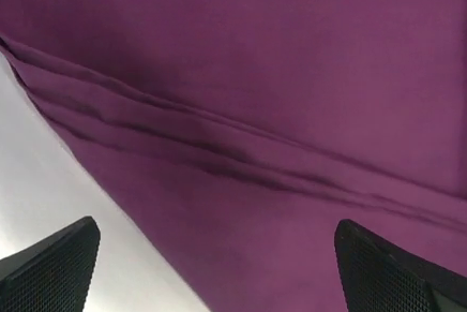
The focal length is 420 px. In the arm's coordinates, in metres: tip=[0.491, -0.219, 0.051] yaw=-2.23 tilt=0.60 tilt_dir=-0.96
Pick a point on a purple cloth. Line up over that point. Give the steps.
Purple cloth: at (262, 76)
Where the gripper would land: (204, 202)
Error right in the image ≈ 0.023 m
Error up in the image ≈ 0.051 m
Image right, in the arm's axes = (cos(yaw), sin(yaw)) = (cos(-2.23), sin(-2.23)) = (-0.612, -0.790)
Image up, in the arm's axes = (-sin(yaw), cos(yaw)) = (0.790, -0.612)
Move = error right * image right + error up * image up = 0.023 * (-0.612, -0.790) + 0.051 * (0.790, -0.612) = (0.026, -0.049) m
Target = tip + move = (0.491, -0.219) + (0.026, -0.049) = (0.517, -0.268) m
Length of the move = sqrt(0.026^2 + (-0.049)^2) = 0.055 m
Already lined up (within 0.02 m)? 0.055 >= 0.02, so no
